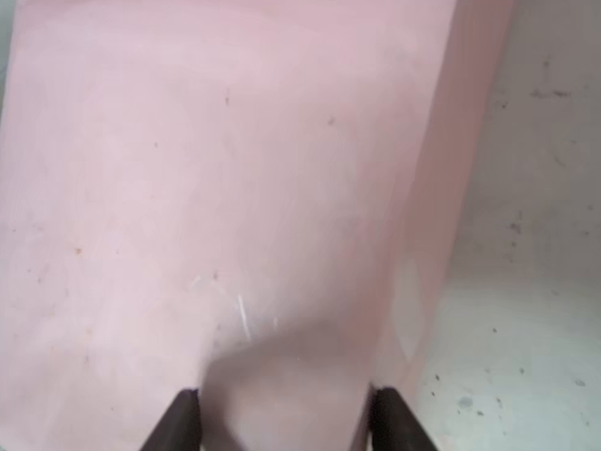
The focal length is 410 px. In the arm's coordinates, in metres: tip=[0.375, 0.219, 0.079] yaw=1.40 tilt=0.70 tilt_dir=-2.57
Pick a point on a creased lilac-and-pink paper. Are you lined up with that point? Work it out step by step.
Creased lilac-and-pink paper: at (259, 25)
Where the gripper would land if lowered straight down: (282, 412)
Gap right in the image ≈ 0.000 m
Gap up in the image ≈ 0.081 m
Image right, in the arm's axes = (cos(yaw), sin(yaw)) = (cos(1.40), sin(1.40)) = (0.170, 0.985)
Image up, in the arm's axes = (-sin(yaw), cos(yaw)) = (-0.985, 0.170)
Move = gap right × image right + gap up × image up = 0.000 × (0.170, 0.985) + 0.081 × (-0.985, 0.170) = (-0.080, 0.014) m
Goal = tip + move = (0.375, 0.219) + (-0.080, 0.014) = (0.295, 0.233) m
Distance to move = √((-0.080)² + 0.014²) = 0.081 m
Lined up (within 0.02 m)? 0.081 ≥ 0.02, so no
